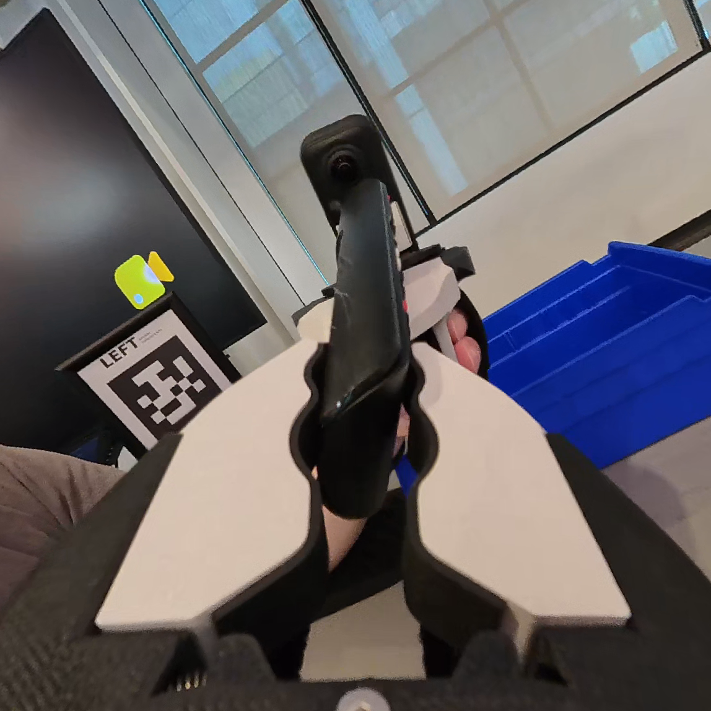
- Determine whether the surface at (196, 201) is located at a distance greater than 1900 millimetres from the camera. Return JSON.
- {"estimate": true}
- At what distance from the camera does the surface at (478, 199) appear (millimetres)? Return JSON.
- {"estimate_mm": 2763}
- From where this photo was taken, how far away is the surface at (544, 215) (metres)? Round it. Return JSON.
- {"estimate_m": 2.74}
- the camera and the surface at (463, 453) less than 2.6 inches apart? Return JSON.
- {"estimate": false}
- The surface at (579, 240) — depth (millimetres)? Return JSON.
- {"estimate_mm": 2756}
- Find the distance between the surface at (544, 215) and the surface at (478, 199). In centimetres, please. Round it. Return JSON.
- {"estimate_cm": 37}
